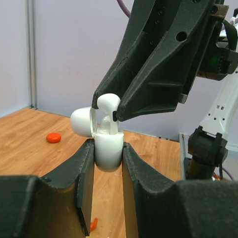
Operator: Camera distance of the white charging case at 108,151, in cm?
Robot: 12.6 cm
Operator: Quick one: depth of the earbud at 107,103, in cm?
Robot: 13.2 cm
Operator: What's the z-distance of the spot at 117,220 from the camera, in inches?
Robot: 15.4 in
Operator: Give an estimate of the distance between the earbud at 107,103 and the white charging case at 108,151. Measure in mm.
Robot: 33 mm
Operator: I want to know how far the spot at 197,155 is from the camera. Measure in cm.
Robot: 50.2 cm
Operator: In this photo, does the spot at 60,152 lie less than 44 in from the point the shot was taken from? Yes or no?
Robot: Yes
